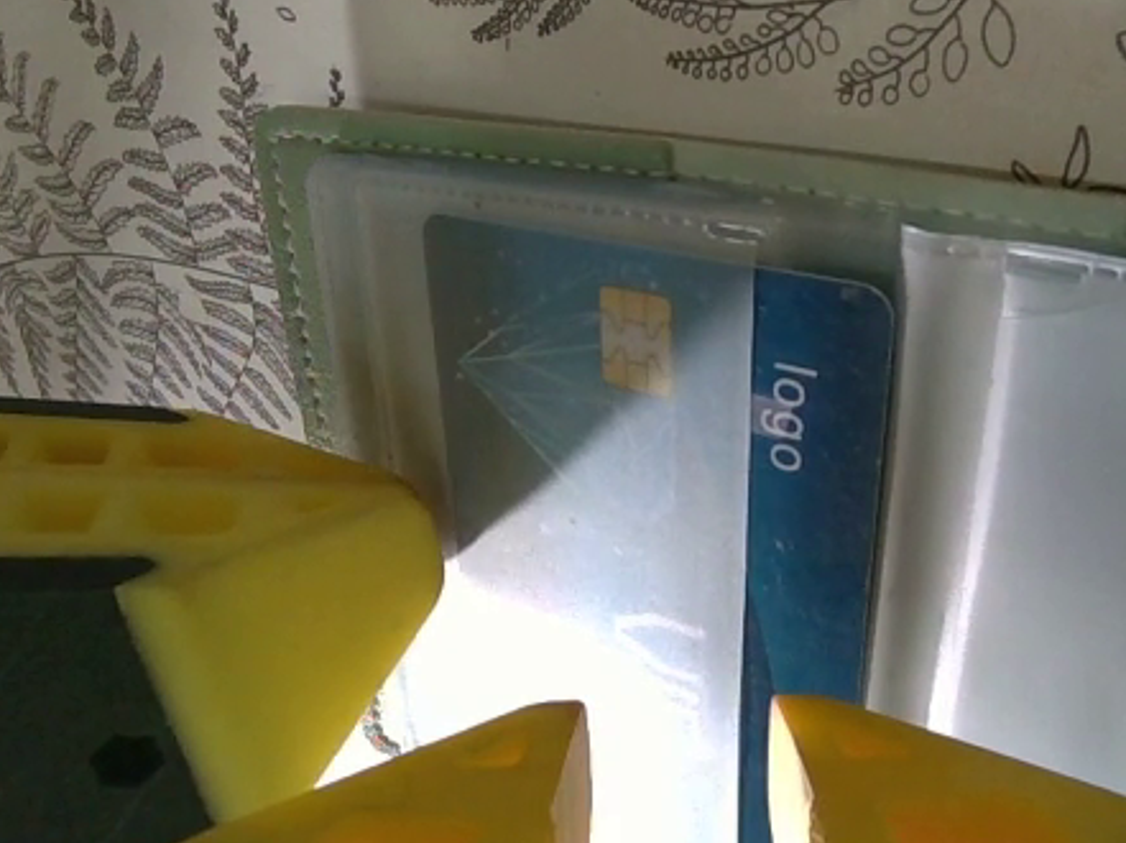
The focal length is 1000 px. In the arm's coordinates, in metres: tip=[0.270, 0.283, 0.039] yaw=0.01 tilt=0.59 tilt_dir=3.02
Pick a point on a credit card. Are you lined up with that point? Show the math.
Credit card: pixel (815, 522)
Spot straight below the gripper: (784, 630)
Gap right in the image ≈ 0.003 m
Gap up in the image ≈ 0.015 m
Image right, in the arm's axes = (cos(yaw), sin(yaw)) = (cos(0.01), sin(0.01)) = (1.000, 0.010)
Image up, in the arm's axes = (-sin(yaw), cos(yaw)) = (-0.010, 1.000)
Move = gap right × image right + gap up × image up = 0.003 × (1.000, 0.010) + 0.015 × (-0.010, 1.000) = (0.003, 0.015) m
New position = tip + move = (0.270, 0.283) + (0.003, 0.015) = (0.273, 0.298) m
Length of the move = √(0.003² + 0.015²) = 0.015 m
Lined up (within 0.02 m)? 0.015 < 0.02, so yes
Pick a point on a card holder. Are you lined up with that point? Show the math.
Card holder: pixel (481, 154)
Spot straight below the gripper: (784, 630)
Gap right in the image ≈ -0.041 m
Gap up in the image ≈ 0.048 m
Image right, in the arm's axes = (cos(yaw), sin(yaw)) = (cos(0.01), sin(0.01)) = (1.000, 0.010)
Image up, in the arm's axes = (-sin(yaw), cos(yaw)) = (-0.010, 1.000)
Move = gap right × image right + gap up × image up = -0.041 × (1.000, 0.010) + 0.048 × (-0.010, 1.000) = (-0.041, 0.048) m
New position = tip + move = (0.270, 0.283) + (-0.041, 0.048) = (0.229, 0.331) m
Length of the move = √((-0.041)² + 0.048²) = 0.063 m
Lined up (within 0.02 m)? 0.063 ≥ 0.02, so no
